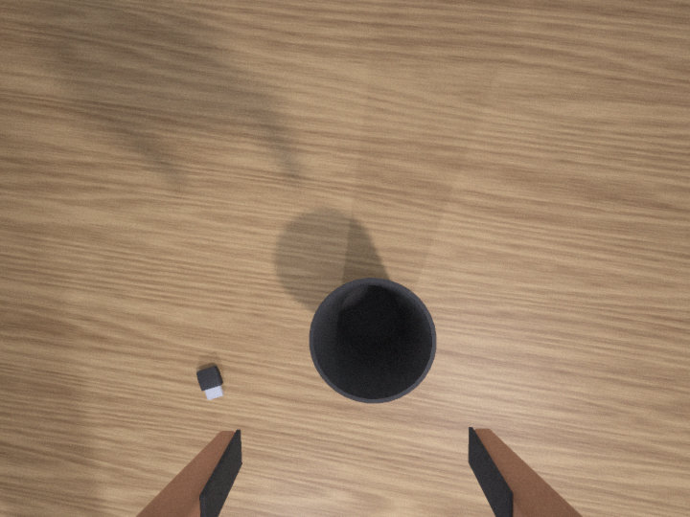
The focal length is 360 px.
How far from the camera would you say the spot at x=38, y=113 is?
=> approximately 0.344 metres
Is the separation between the cup @ x=373, y=340 and the camera under 0.2 metres?
=> no
Tell me the distance between the camera and the spot at x=110, y=212.
=> approximately 0.344 metres
